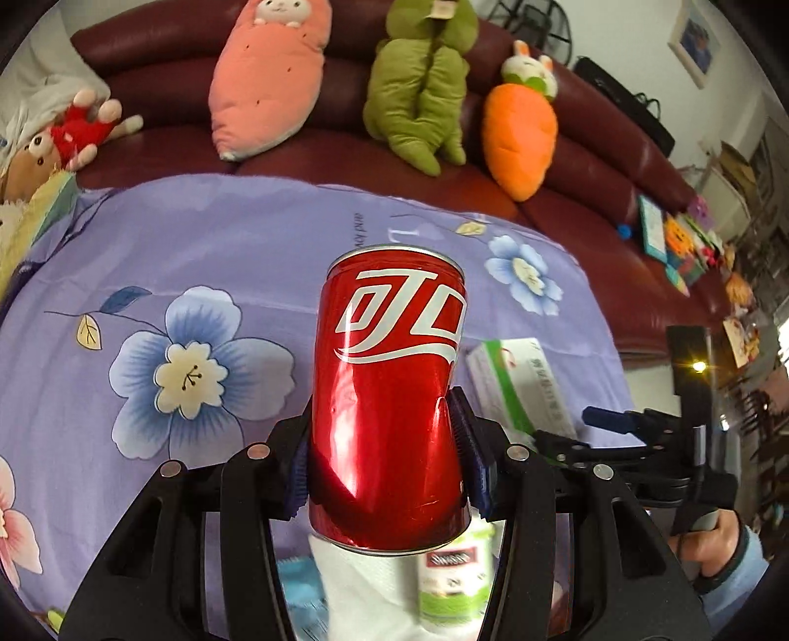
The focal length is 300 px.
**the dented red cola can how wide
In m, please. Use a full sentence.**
The dented red cola can has a width of 0.041 m.

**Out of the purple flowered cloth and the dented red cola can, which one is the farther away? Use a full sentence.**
Between the purple flowered cloth and the dented red cola can, the more distant from the lens is the purple flowered cloth.

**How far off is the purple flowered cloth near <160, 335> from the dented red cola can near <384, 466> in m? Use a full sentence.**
Measured point to point, the dented red cola can near <384, 466> and the purple flowered cloth near <160, 335> are 0.236 m apart.

